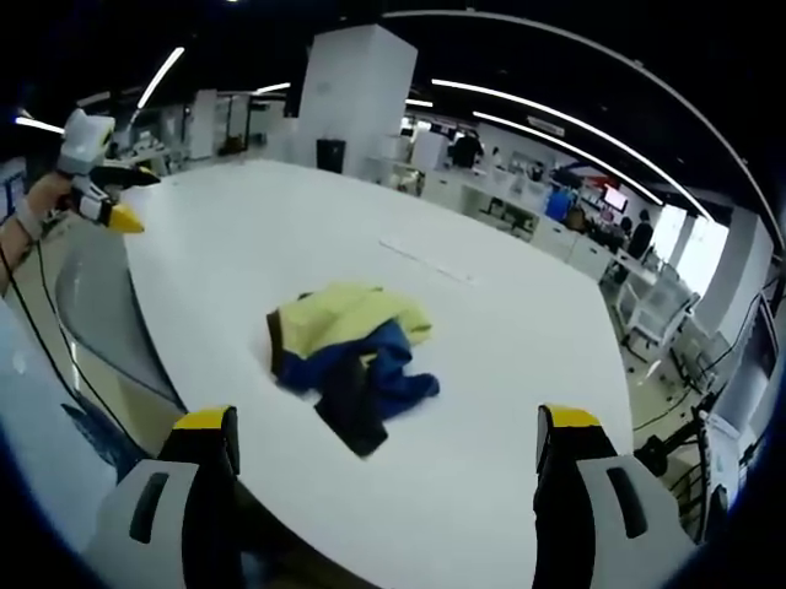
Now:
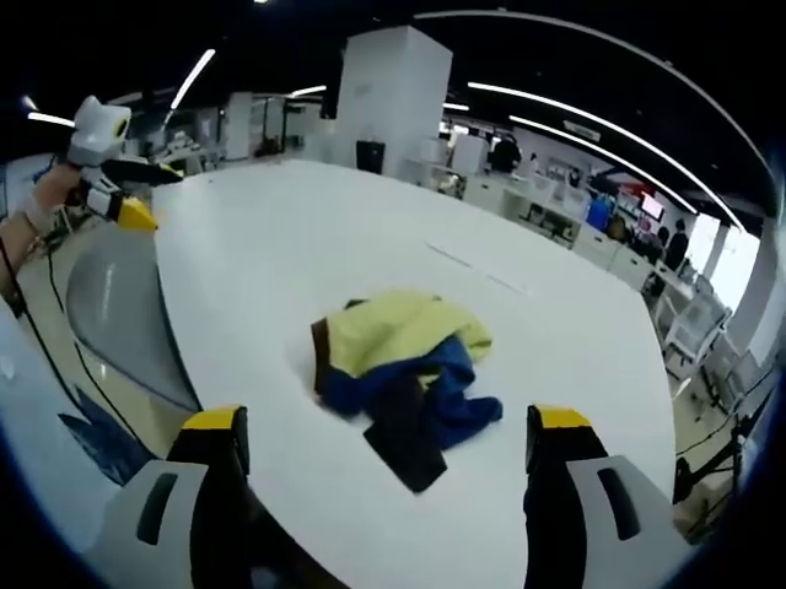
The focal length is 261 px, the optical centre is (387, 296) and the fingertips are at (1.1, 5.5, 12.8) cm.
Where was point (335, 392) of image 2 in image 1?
[289, 372]
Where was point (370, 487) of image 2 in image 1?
[321, 454]
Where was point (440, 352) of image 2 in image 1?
[379, 335]
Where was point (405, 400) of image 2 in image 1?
[349, 377]
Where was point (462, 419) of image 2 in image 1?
[400, 393]
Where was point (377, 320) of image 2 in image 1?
[323, 309]
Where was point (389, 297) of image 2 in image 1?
[334, 288]
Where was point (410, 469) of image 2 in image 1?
[356, 437]
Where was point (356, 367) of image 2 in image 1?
[305, 350]
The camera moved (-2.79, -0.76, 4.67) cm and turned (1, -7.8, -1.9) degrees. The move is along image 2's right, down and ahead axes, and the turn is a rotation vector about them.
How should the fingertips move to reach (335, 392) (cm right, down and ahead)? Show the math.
Same point in image 1: (289, 372)
Lens distortion: small
With the camera's turn undone = (289, 372) rotated by (-1, 7.8, 1.9) degrees = (325, 371)
Disparity in y = 371 - 392 = -21 px
Pixels from centre = 371 - 296 = 75 px
Depth = (focal length * move down - pixels from centre * move ahead) / disparity = (261 * (-0.76) - 75 * 4.67) / (-21) = (-198.36 - 350.25) / (-21) = -548.61 / (-21) = 26.1 cm
Right of the camera: about -5.5 cm
Down from the camera: about 10.2 cm
Offset = (right, down, depth) - fingertips = (-5.5, 10.2, 26.1) - (1.1, 5.5, 12.8) = (-6.6, 4.7, 13.3) cm
Between the fingers? no
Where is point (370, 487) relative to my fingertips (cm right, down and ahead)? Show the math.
Same point in image 1: (321, 454)
Lens distortion: too large to triangulate
Estimated depth: about 19.7 cm
Right of the camera: about -1.6 cm
Down from the camera: about 18.1 cm
Offset = (right, down, depth) - fingertips = (-1.6, 18.1, 19.7) - (1.1, 5.5, 12.8) = (-2.7, 12.6, 6.9) cm
Between the fingers? no
